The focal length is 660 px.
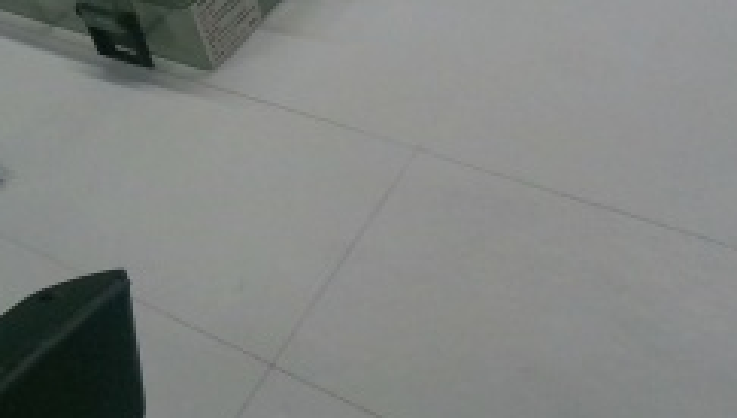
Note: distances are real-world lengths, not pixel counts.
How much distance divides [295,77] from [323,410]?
0.143 m

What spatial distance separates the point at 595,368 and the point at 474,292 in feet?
0.136

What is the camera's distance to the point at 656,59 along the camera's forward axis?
25.3 centimetres

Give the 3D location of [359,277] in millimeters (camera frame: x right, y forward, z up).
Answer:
(-3, 207, -22)

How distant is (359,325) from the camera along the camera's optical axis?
0.643ft

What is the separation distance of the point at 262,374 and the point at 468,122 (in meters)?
0.117

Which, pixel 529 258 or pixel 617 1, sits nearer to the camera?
pixel 529 258

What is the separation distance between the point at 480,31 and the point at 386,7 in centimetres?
4.5

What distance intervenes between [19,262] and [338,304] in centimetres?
11.4

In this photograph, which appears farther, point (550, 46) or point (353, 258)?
point (550, 46)

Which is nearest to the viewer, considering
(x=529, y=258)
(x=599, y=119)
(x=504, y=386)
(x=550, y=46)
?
(x=504, y=386)

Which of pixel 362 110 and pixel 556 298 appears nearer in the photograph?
pixel 556 298

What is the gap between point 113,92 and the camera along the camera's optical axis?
28.0 cm

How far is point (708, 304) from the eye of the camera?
185mm

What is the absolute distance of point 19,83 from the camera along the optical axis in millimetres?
293

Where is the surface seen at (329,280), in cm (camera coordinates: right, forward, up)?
(-1.2, 20.8, -2.3)

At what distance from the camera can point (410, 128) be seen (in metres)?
0.245

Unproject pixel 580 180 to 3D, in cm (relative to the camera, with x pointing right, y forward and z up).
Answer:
(7.2, 22.0, 1.0)

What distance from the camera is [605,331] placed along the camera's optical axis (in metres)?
0.184

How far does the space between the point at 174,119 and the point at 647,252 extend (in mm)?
181

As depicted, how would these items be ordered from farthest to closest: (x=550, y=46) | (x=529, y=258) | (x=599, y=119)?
(x=550, y=46) > (x=599, y=119) > (x=529, y=258)

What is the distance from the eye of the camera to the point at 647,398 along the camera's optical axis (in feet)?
0.558

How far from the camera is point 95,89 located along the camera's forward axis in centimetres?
28.4
